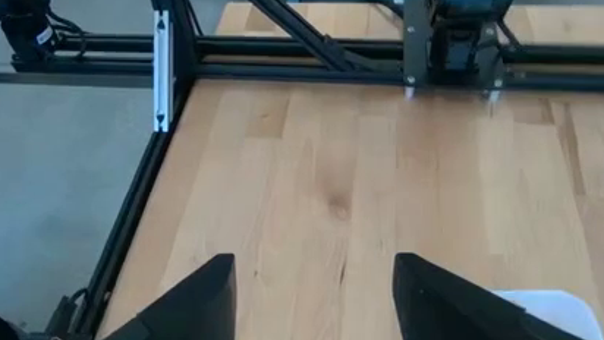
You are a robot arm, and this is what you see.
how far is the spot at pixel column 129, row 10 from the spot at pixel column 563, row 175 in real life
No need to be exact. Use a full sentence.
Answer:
As the crow flies, the spot at pixel column 563, row 175 to the spot at pixel column 129, row 10 is 90 inches.
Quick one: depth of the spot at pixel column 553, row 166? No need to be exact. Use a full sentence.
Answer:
The spot at pixel column 553, row 166 is at a depth of 22 inches.
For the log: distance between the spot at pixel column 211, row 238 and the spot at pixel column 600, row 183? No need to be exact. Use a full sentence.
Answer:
The distance from the spot at pixel column 211, row 238 to the spot at pixel column 600, row 183 is 17 inches.
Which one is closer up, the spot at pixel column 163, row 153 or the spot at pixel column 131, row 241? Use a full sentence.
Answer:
For the spot at pixel column 163, row 153 versus the spot at pixel column 131, row 241, closer to the camera is the spot at pixel column 131, row 241.
